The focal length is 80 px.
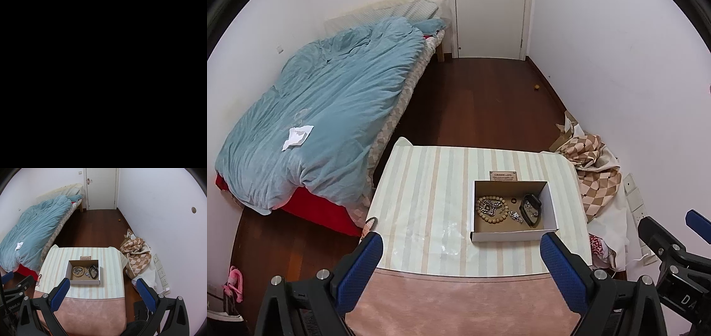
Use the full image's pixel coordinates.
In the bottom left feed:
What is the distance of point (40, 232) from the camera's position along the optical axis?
540mm

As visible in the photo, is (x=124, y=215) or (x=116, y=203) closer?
(x=124, y=215)

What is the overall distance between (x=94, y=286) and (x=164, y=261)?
26.22 inches

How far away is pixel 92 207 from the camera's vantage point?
211.9 cm

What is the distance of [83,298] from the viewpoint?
0.370 metres

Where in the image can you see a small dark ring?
(87,268)

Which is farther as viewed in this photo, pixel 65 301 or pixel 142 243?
pixel 142 243

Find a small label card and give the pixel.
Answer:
(85, 258)

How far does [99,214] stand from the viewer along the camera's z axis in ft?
6.326

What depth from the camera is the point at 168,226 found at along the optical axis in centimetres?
49.4

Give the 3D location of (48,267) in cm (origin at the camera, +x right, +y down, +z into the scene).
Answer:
(-38.5, 8.6, 47.3)

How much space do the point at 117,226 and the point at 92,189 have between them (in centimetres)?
136.0

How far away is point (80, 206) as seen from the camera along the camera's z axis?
1953mm

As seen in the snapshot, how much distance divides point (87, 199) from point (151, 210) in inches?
76.11

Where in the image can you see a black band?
(93, 273)

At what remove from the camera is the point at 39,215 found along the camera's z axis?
0.963m

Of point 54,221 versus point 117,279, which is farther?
point 54,221

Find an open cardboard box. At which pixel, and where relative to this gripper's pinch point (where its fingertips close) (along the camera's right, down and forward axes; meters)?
(67, 271), offset (-0.194, 0.049, 0.272)

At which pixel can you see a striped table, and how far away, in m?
[110, 271], 0.471 m

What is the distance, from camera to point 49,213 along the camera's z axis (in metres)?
0.831

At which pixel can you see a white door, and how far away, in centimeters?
[102,188], 163.5 centimeters

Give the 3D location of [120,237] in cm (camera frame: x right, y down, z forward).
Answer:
(30.1, -31.7, 135.8)

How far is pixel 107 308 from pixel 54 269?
1.361 feet
